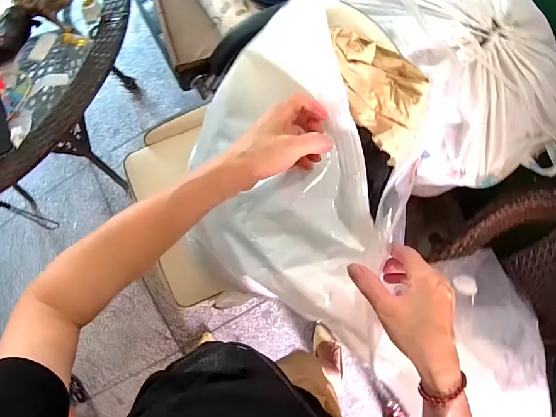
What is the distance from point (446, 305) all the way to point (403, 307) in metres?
0.043

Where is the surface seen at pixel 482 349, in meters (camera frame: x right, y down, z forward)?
(0.334, 0.222, 0.538)

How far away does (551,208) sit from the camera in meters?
0.711

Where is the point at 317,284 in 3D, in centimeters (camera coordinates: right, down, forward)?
(4.1, 7.9, 39.8)

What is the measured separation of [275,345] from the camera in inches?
50.16

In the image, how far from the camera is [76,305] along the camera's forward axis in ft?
0.958

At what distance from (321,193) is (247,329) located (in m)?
1.006

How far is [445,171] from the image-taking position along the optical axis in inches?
26.79

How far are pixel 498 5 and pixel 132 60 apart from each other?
56.21 inches

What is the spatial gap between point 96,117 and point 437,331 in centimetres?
152.8

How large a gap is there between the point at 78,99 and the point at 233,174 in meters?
0.589

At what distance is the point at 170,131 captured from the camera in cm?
98.0

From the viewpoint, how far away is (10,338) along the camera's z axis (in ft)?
0.804

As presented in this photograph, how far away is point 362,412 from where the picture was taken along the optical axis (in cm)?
125.1

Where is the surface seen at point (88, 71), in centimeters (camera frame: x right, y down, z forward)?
(-40.5, -30.7, 73.0)

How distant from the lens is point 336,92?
0.387m

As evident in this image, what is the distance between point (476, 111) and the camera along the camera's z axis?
2.043 feet

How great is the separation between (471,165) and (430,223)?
917 mm
